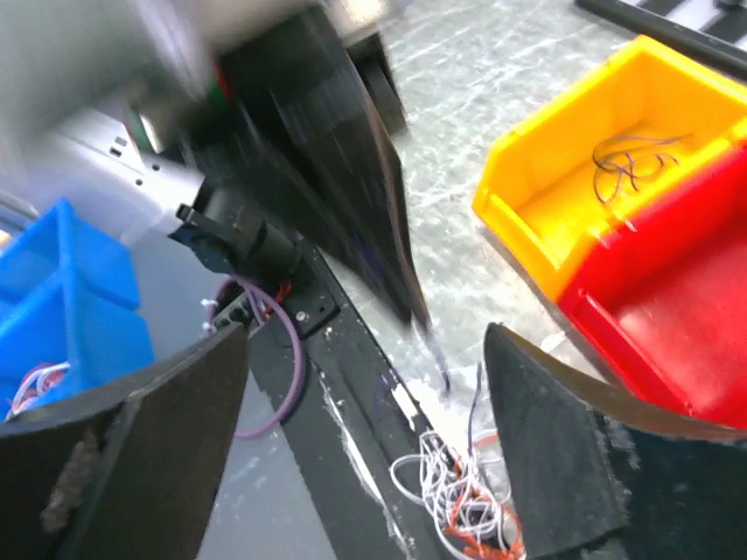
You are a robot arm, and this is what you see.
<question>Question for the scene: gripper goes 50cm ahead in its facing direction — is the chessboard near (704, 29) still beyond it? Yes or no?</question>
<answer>no</answer>
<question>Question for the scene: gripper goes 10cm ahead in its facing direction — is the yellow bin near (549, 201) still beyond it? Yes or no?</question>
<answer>yes</answer>
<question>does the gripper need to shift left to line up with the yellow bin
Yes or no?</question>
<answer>no</answer>
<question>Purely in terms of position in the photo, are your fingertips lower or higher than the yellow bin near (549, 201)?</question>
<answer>lower</answer>
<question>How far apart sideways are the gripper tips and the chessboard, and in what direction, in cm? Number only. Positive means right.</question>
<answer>28.2</answer>
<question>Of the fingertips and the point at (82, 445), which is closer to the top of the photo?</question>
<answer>the fingertips</answer>
